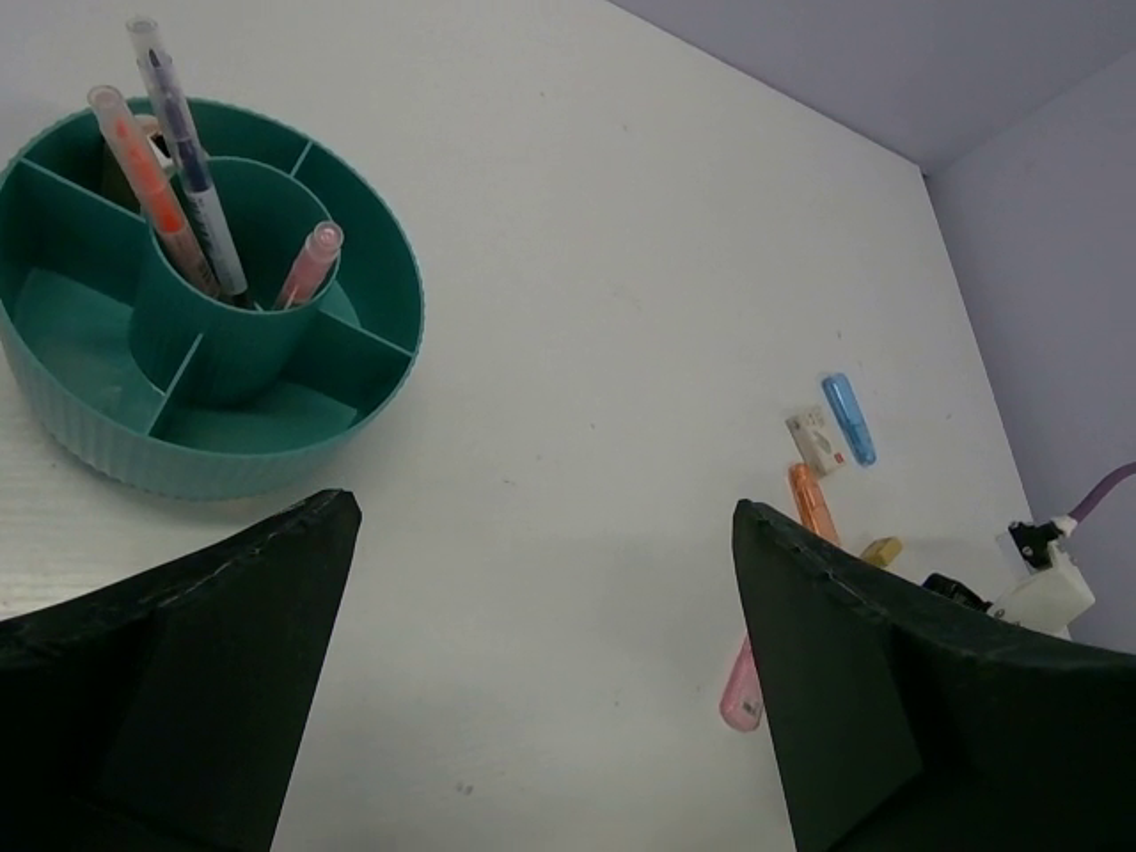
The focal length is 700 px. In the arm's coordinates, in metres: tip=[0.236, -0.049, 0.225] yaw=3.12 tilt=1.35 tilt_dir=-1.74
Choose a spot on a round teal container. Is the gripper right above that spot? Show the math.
Round teal container: pixel (196, 398)
Spot straight below the gripper: (290, 630)
Error right in the picture ~ -0.062 m
Error up in the picture ~ 0.083 m
Picture right, in the arm's axes = (cos(yaw), sin(yaw)) = (cos(3.12), sin(3.12)) = (-1.000, 0.022)
Picture up, in the arm's axes = (-sin(yaw), cos(yaw)) = (-0.022, -1.000)
Move = error right * picture right + error up * picture up = -0.062 * (-1.000, 0.022) + 0.083 * (-0.022, -1.000) = (0.060, -0.084) m
New position = tip + move = (0.236, -0.049) + (0.060, -0.084) = (0.296, -0.133) m
Distance to move = sqrt(0.060**2 + (-0.084)**2) = 0.103 m
Lined up (within 0.02 m)? 0.103 >= 0.02, so no
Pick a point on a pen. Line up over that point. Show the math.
Pen: pixel (125, 134)
Spot straight below the gripper: (290, 630)
Error right in the picture ~ -0.099 m
Error up in the picture ~ 0.101 m
Picture right, in the arm's axes = (cos(yaw), sin(yaw)) = (cos(3.12), sin(3.12)) = (-1.000, 0.022)
Picture up, in the arm's axes = (-sin(yaw), cos(yaw)) = (-0.022, -1.000)
Move = error right * picture right + error up * picture up = -0.099 * (-1.000, 0.022) + 0.101 * (-0.022, -1.000) = (0.097, -0.103) m
New position = tip + move = (0.236, -0.049) + (0.097, -0.103) = (0.333, -0.152) m
Distance to move = sqrt(0.097**2 + (-0.103)**2) = 0.141 m
Lined up to begin with (within 0.02 m)? 0.141 >= 0.02, so no
